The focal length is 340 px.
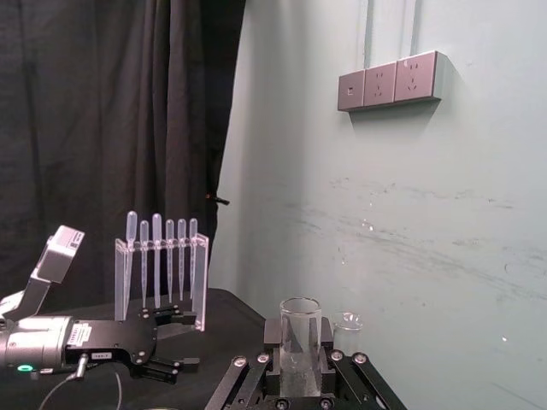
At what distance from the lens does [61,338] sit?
37.6 centimetres

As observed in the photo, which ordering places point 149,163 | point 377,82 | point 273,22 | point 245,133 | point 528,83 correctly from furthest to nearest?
point 245,133, point 273,22, point 149,163, point 377,82, point 528,83

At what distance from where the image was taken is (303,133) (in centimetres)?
106.9

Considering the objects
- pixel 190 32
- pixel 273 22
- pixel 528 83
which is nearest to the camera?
pixel 528 83

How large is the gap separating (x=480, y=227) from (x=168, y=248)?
584 mm

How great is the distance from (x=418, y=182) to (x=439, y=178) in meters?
0.050

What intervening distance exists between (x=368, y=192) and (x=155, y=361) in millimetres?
634

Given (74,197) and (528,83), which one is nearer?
(528,83)

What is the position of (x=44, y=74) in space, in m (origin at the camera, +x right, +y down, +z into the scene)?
(-0.728, -0.426, 1.046)

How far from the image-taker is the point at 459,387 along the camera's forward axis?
0.668 m

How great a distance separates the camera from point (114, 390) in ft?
1.620

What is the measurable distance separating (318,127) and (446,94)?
0.400m

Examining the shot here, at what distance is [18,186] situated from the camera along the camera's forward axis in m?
1.060

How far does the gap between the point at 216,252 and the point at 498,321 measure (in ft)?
4.200

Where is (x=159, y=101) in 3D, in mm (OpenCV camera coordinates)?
(-354, -329, 1010)

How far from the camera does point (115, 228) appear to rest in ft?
3.804

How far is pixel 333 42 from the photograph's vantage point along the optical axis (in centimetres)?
94.3

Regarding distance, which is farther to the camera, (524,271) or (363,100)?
(363,100)

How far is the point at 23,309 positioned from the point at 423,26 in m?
0.845

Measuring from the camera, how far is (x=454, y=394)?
0.679 metres

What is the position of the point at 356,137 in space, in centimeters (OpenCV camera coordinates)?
(21.0, -19.0, 88.3)

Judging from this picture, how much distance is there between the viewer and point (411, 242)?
75.4cm
